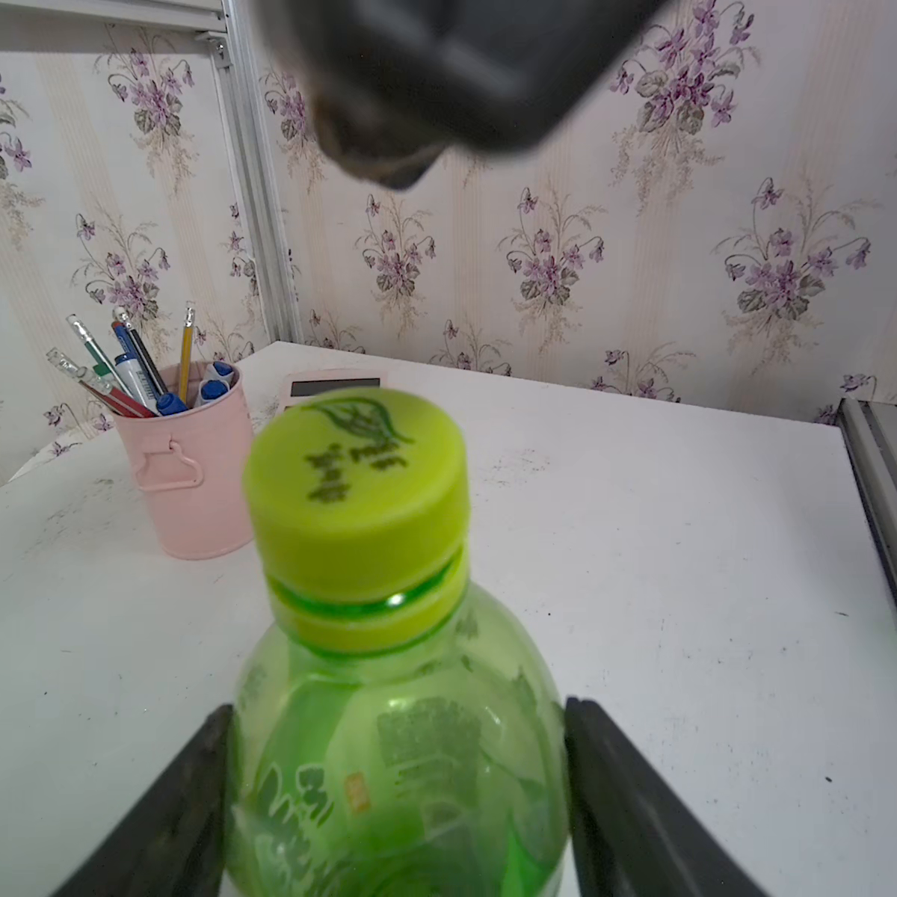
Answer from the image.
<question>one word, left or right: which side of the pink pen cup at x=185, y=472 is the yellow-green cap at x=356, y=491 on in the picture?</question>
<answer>right</answer>
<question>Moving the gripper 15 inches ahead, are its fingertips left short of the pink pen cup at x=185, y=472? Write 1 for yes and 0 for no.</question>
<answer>0</answer>
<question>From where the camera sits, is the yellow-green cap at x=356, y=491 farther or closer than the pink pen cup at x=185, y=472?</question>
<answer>closer</answer>
